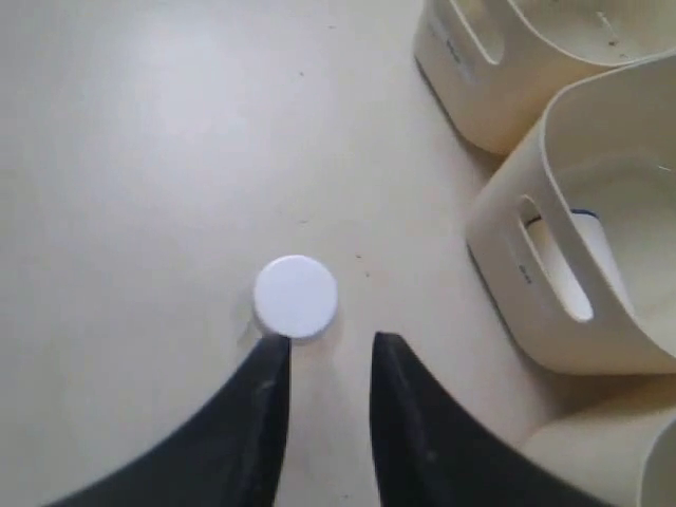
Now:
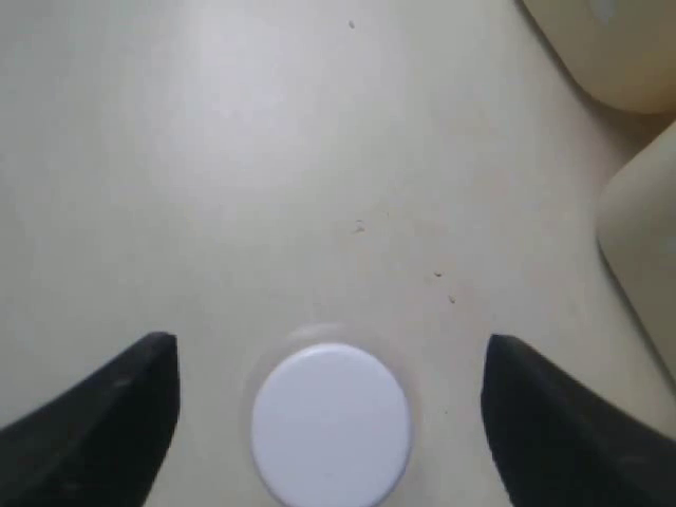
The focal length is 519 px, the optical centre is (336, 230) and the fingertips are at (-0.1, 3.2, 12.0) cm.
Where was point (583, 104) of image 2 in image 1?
[461, 143]
